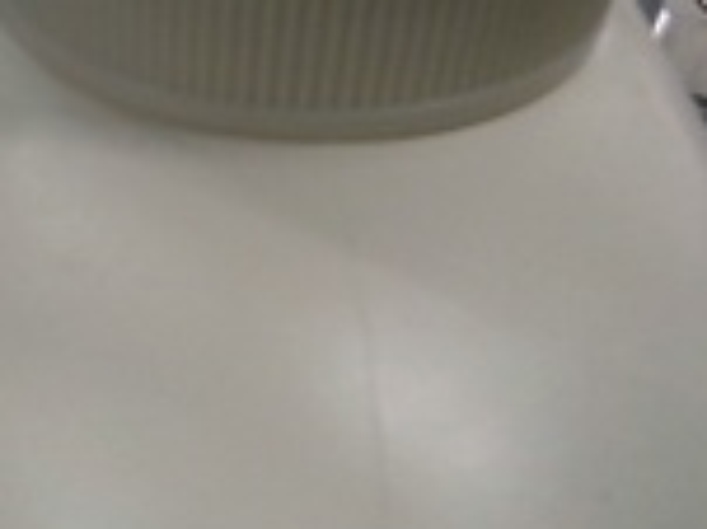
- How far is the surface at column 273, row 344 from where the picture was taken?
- 6.3 centimeters
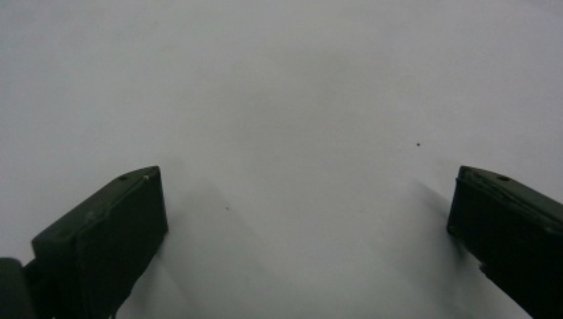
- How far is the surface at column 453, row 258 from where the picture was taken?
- 8.9 centimeters
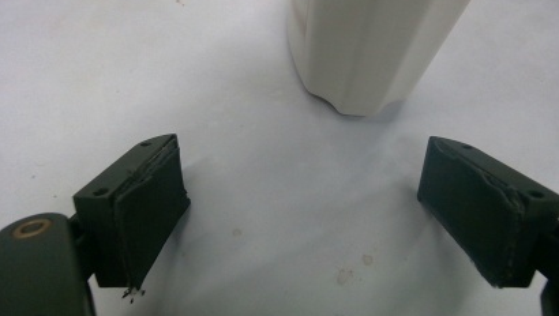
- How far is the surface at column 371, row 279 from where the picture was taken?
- 9.3 centimeters
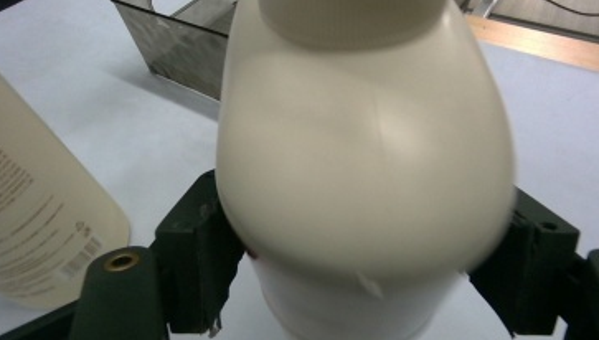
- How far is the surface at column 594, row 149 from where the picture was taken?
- 26.2 centimeters
